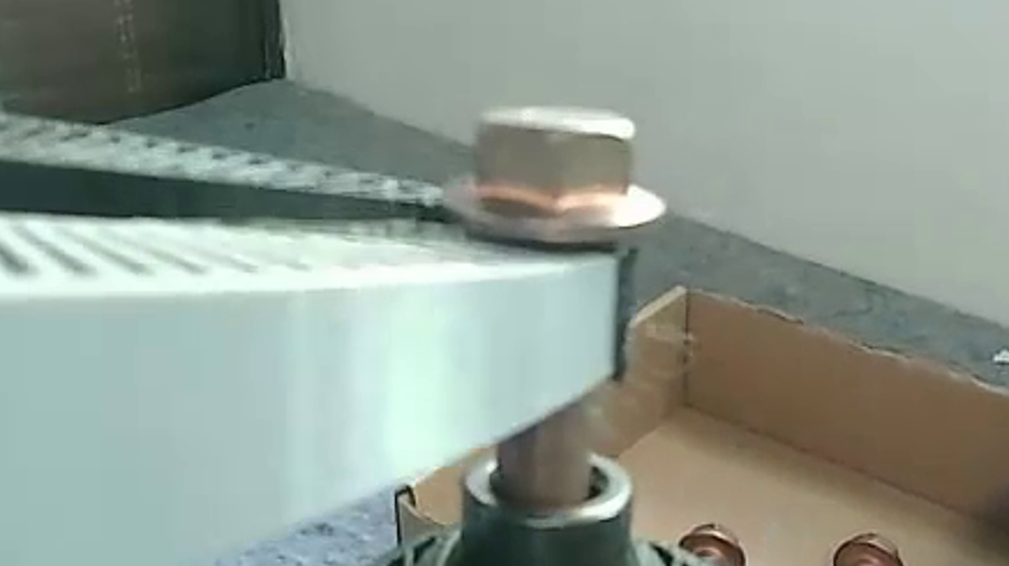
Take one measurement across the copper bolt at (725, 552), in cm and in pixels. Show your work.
Physical span ≈ 1.8 cm
Opposite edges: (692, 530), (744, 564)
Apparent span = √((744 - 692)² + (564 - 530)²) = 62 px
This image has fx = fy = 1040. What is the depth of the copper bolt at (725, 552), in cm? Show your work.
Depth = focal length · physical span / apparent span = 1040 · 1.8 / 62 = 30.2 cm
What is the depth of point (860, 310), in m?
0.49
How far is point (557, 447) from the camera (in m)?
0.11
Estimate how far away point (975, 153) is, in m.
0.45
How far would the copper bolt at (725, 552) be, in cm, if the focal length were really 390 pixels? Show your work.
Depth = focal length · physical span / apparent span = 390 · 1.8 / 62 = 11.3 cm
